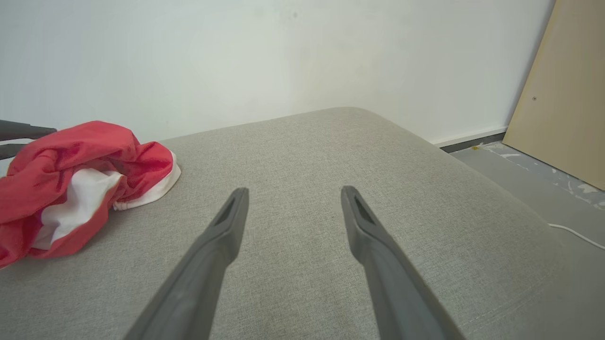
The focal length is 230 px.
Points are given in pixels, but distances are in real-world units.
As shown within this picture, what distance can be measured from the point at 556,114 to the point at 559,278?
0.94 metres

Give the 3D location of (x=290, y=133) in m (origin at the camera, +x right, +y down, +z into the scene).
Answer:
(-0.022, -0.101, 0.428)

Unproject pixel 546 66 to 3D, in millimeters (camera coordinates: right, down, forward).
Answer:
(863, -429, 768)

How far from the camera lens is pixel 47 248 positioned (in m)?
0.22

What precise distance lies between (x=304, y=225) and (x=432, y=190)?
16.4 cm

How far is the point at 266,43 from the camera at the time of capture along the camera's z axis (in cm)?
58.1

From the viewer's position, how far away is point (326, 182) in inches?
11.71

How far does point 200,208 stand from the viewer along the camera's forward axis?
271 millimetres

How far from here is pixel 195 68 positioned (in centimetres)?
56.9

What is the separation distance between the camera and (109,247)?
0.24 meters

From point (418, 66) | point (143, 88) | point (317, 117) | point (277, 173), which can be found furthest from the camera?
point (418, 66)

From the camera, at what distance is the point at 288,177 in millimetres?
310

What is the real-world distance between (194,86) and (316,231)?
0.55 m

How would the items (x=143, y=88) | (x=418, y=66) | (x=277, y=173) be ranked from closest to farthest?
(x=277, y=173)
(x=143, y=88)
(x=418, y=66)

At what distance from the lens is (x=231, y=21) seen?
21.23 inches

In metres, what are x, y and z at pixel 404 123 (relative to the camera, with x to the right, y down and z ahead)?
(0.358, -0.227, 0.811)

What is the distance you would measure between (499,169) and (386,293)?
1.02m

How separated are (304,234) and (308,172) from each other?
0.345 ft

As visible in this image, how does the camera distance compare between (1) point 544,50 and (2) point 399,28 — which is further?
(1) point 544,50

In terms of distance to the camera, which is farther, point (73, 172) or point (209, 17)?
point (209, 17)

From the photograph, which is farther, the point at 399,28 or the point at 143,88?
the point at 399,28

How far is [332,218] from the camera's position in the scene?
0.25 m

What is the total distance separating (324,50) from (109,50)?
518 mm
